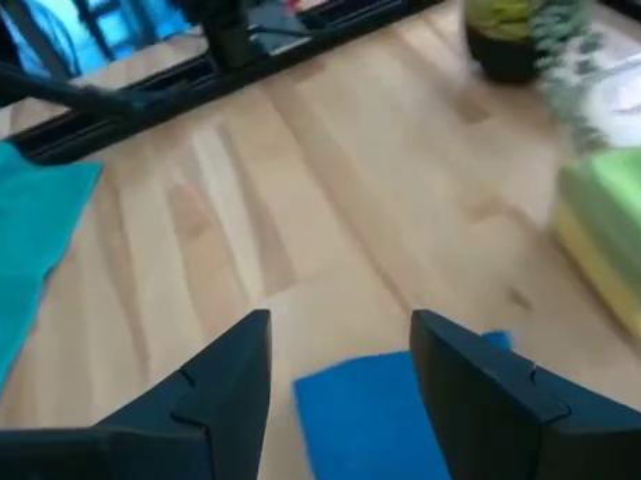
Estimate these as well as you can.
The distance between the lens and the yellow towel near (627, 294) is 26 centimetres.
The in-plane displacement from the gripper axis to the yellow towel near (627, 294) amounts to 17 centimetres to the right and 6 centimetres down.
